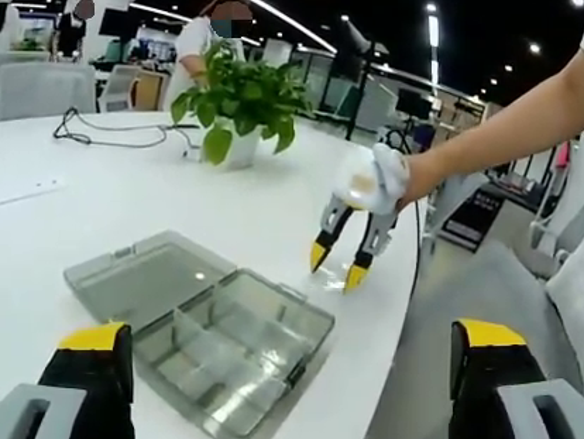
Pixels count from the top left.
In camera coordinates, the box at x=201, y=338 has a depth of 0.23 m.
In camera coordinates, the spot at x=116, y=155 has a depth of 0.62 m.
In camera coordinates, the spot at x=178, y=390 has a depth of 0.21 m.
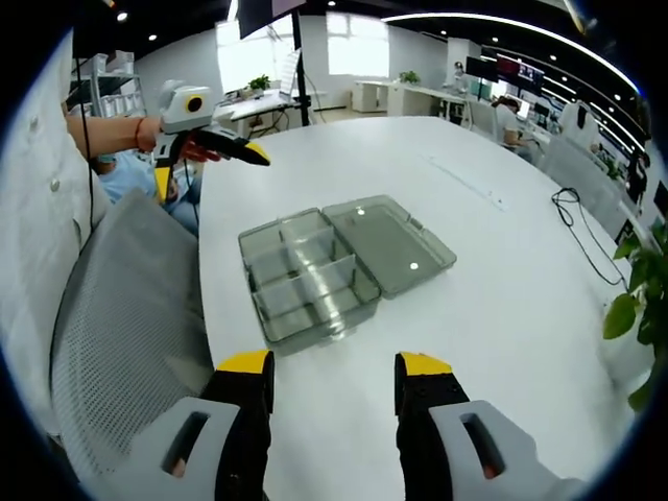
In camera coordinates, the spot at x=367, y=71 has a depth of 3.76 m.
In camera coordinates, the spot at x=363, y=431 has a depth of 0.15 m.
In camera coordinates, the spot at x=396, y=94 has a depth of 3.02 m.
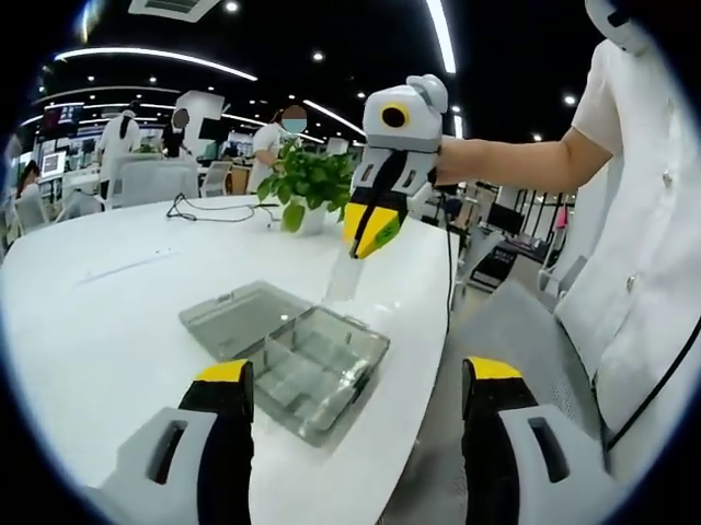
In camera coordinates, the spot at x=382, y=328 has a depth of 0.38 m.
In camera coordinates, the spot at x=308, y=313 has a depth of 0.31 m.
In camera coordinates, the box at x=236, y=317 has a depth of 0.28 m.
